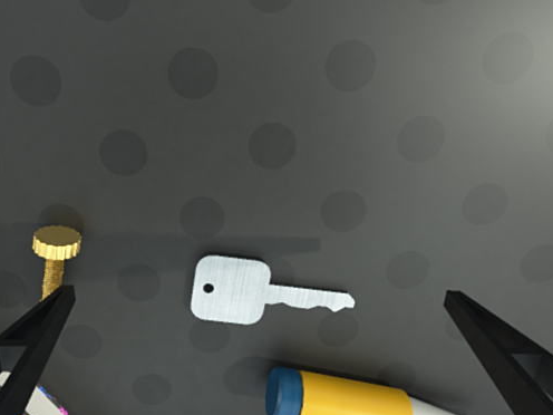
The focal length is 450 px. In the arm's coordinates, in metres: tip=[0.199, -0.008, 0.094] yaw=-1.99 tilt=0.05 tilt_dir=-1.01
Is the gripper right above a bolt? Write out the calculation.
Bolt: at (55, 251)
Spot straight below the gripper: (250, 244)
Offset right in the picture: about -0.062 m
Offset up in the picture: about 0.005 m
Picture right, in the arm's axes = (cos(yaw), sin(yaw)) = (cos(-1.99), sin(-1.99)) = (-0.407, -0.913)
Picture up, in the arm's axes = (-sin(yaw), cos(yaw)) = (0.913, -0.407)
Move = offset right * picture right + offset up * picture up = -0.062 * (-0.407, -0.913) + 0.005 * (0.913, -0.407) = (0.030, 0.055) m
Target = tip + move = (0.199, -0.008) + (0.030, 0.055) = (0.229, 0.047) m
Distance to move = sqrt(0.030^2 + 0.055^2) = 0.063 m
Lined up (within 0.02 m)? 0.063 >= 0.02, so no
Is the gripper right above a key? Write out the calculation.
Key: at (250, 289)
Spot straight below the gripper: (250, 244)
Offset right in the picture: about 0.000 m
Offset up in the picture: about -0.015 m
Picture right, in the arm's axes = (cos(yaw), sin(yaw)) = (cos(-1.99), sin(-1.99)) = (-0.407, -0.913)
Picture up, in the arm's axes = (-sin(yaw), cos(yaw)) = (0.913, -0.407)
Move = offset right * picture right + offset up * picture up = 0.000 * (-0.407, -0.913) + (-0.015) * (0.913, -0.407) = (-0.014, 0.006) m
Target = tip + move = (0.199, -0.008) + (-0.014, 0.006) = (0.185, -0.002) m
Distance to move = sqrt((-0.014)^2 + 0.006^2) = 0.015 m
Lined up (within 0.02 m)? 0.015 < 0.02, so yes
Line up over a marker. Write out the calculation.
Marker: at (360, 409)
Spot straight below the gripper: (250, 244)
Offset right in the picture: about 0.040 m
Offset up in the picture: about -0.057 m
Picture right, in the arm's axes = (cos(yaw), sin(yaw)) = (cos(-1.99), sin(-1.99)) = (-0.407, -0.913)
Picture up, in the arm's axes = (-sin(yaw), cos(yaw)) = (0.913, -0.407)
Move = offset right * picture right + offset up * picture up = 0.040 * (-0.407, -0.913) + (-0.057) * (0.913, -0.407) = (-0.068, -0.013) m
Target = tip + move = (0.199, -0.008) + (-0.068, -0.013) = (0.131, -0.021) m
Distance to move = sqrt((-0.068)^2 + (-0.013)^2) = 0.069 m
Lined up to begin with (within 0.02 m)? 0.069 >= 0.02, so no
